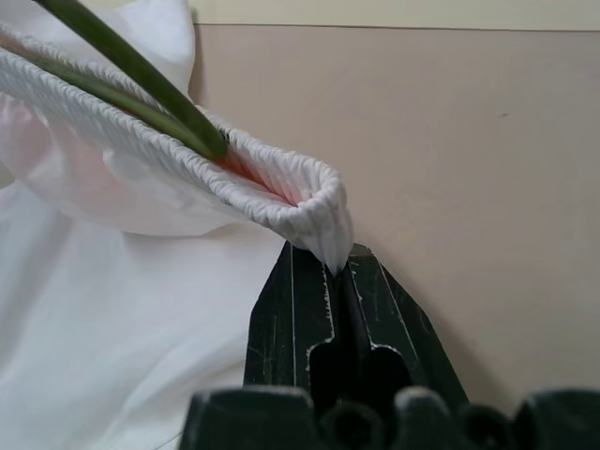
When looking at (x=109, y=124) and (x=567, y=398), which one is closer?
(x=567, y=398)

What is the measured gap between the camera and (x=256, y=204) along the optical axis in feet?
0.231

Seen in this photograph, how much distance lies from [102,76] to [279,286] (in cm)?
6.6

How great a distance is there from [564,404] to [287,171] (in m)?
0.057

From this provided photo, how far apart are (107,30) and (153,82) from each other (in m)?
0.010

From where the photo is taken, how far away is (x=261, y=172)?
0.075 meters

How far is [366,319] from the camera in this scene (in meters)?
0.061

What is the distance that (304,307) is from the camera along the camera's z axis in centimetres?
6.2

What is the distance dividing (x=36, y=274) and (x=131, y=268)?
86 mm

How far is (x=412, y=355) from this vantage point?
5.8 centimetres

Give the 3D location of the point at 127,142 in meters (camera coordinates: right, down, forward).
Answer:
(-0.039, -0.019, 0.084)

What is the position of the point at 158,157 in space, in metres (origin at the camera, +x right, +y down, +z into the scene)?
(-0.029, -0.014, 0.079)

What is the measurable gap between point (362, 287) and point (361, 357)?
1.2 cm

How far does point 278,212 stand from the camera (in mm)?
67

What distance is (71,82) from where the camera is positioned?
0.293 feet

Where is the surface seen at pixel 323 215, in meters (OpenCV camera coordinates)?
(0.005, -0.002, 0.066)

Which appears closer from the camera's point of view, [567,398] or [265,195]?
[567,398]

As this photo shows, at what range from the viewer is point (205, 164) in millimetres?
74

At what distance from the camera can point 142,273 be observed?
0.168 m

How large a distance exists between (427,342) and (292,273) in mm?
25
